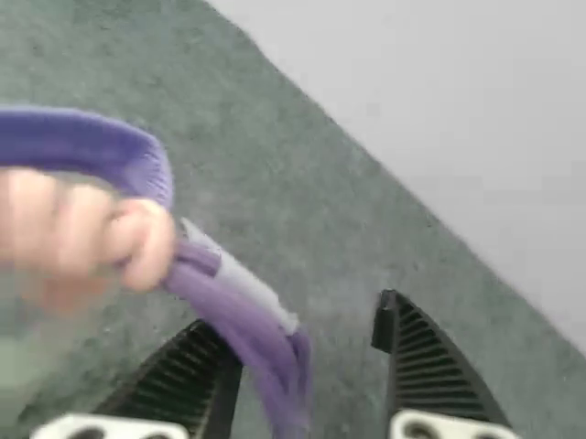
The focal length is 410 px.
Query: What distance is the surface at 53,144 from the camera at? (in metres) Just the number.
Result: 0.101
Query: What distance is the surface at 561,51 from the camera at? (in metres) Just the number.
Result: 0.308
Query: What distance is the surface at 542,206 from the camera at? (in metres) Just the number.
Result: 0.378
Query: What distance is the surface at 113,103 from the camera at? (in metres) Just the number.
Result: 0.346
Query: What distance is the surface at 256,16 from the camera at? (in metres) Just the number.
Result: 0.435
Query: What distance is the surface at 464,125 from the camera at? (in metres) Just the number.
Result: 0.377
